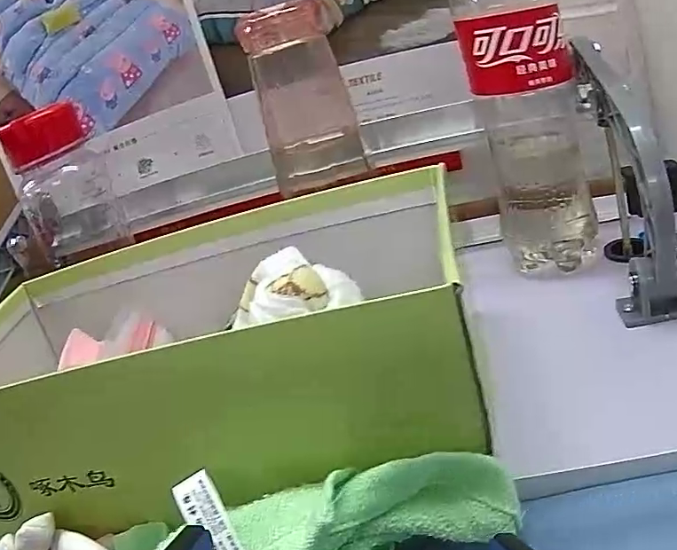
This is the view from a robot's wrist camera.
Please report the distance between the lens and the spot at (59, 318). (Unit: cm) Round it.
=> 41 cm
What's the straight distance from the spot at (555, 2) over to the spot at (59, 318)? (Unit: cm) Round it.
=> 36 cm
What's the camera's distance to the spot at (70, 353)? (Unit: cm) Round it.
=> 35 cm
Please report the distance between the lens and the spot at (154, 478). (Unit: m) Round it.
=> 0.25 m
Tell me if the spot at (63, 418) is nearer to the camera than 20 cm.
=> No
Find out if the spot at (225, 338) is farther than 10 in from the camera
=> No
